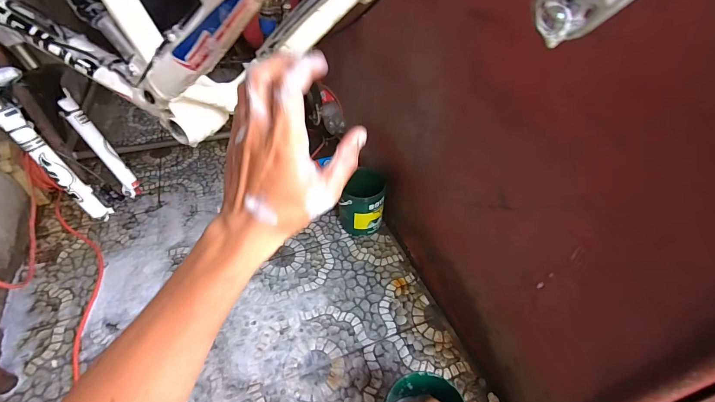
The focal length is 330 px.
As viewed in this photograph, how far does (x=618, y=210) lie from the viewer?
0.437 metres

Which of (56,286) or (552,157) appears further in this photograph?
(56,286)

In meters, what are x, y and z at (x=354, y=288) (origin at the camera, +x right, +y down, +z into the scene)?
(-0.008, 0.285, 1.063)

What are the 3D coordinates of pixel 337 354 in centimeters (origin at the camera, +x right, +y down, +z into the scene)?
(-5.5, 42.8, 90.7)

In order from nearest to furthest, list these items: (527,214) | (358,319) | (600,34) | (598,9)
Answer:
(598,9), (600,34), (527,214), (358,319)

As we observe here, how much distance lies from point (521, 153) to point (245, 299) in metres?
0.888

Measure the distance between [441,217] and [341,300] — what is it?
409mm

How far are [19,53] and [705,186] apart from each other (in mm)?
1208

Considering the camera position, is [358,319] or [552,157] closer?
[552,157]

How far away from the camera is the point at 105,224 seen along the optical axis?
1.229 meters

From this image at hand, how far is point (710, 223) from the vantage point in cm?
31.6

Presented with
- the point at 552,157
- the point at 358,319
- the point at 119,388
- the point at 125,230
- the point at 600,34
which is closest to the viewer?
the point at 119,388

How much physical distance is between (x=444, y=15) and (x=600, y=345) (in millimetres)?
701

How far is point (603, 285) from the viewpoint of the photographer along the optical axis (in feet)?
1.627

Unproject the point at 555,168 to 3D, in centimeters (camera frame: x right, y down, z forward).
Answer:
(32.3, -5.3, 52.6)

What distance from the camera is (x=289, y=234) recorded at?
0.905 feet

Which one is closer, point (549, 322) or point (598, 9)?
point (598, 9)

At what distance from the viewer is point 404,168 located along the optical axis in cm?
104.2

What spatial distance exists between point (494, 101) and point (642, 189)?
324mm

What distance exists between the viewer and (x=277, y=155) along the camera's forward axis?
0.244 m

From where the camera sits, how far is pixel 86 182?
32.51 inches

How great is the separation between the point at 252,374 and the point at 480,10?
100.3 centimetres

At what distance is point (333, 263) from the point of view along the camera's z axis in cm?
113.2
